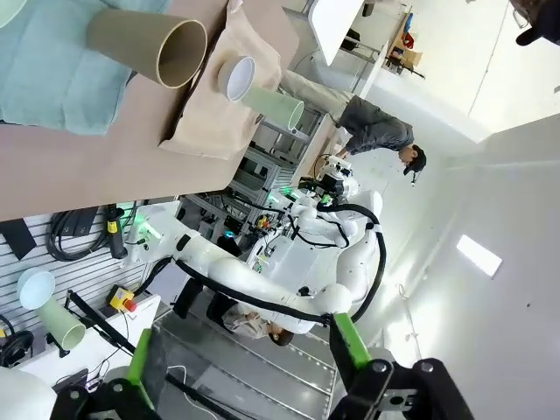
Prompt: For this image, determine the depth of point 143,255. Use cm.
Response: 101.3 centimeters

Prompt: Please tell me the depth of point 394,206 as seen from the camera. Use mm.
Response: 4762 millimeters

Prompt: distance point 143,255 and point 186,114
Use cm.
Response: 56.7 centimeters

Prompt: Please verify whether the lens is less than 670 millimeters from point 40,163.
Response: yep

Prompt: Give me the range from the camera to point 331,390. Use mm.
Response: 3609 millimeters

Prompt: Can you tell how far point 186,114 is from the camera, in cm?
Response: 65.4 centimeters

